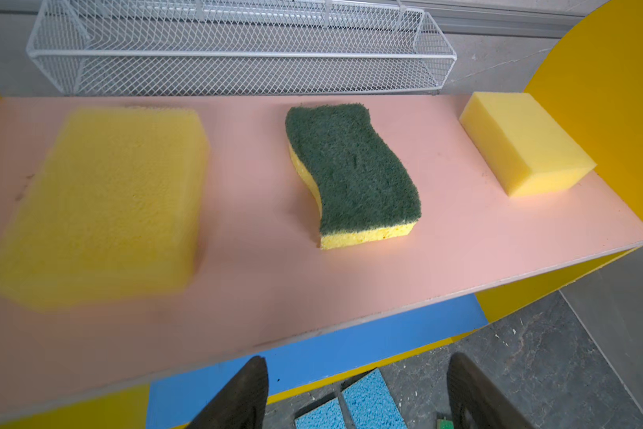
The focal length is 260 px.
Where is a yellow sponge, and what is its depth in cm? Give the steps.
Pixel: (536, 159)
Edge pixels: (474, 93), (561, 189)
Size in the image = √((561 − 474)² + (189 − 93)²) = 130 px
Actual size ≈ 11.1 cm
Distance from the camera = focal length × actual size ÷ size in the image = 260 × 11.1 ÷ 130 = 22.2 cm
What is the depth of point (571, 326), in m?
0.623
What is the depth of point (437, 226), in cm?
19.5
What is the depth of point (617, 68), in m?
0.241
